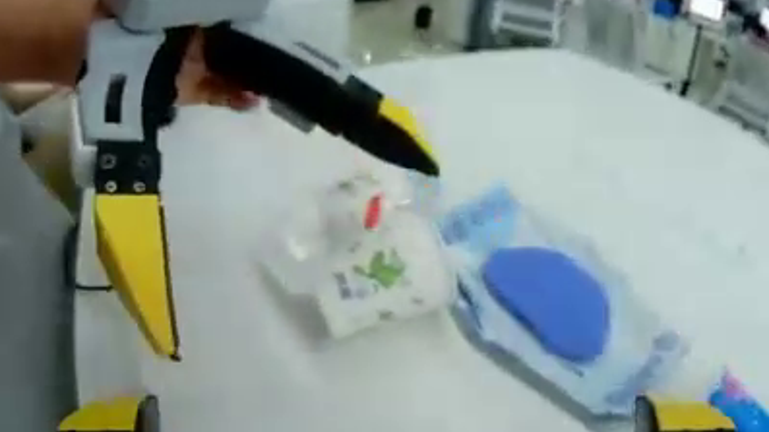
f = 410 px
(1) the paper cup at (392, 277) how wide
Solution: Roughly 54 mm
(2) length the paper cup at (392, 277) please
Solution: Roughly 81 mm
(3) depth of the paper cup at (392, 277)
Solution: Roughly 242 mm
